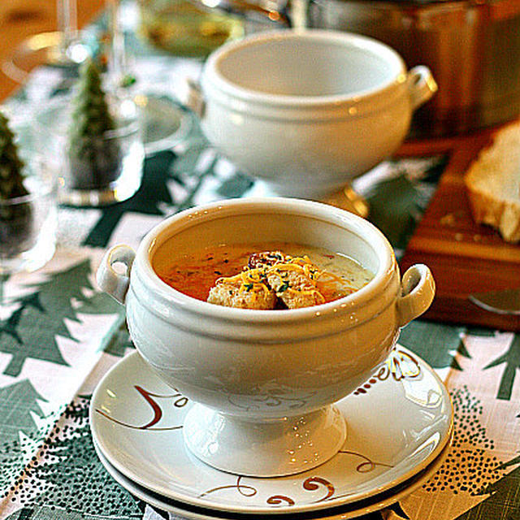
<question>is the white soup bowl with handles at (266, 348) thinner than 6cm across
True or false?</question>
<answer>false</answer>
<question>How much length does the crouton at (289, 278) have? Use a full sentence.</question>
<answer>The longest visible dimension of the crouton at (289, 278) is 3.8cm.</answer>
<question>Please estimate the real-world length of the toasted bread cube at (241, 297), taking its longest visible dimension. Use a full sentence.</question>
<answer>Judging from the image, the toasted bread cube at (241, 297) is about 3.0cm long.</answer>
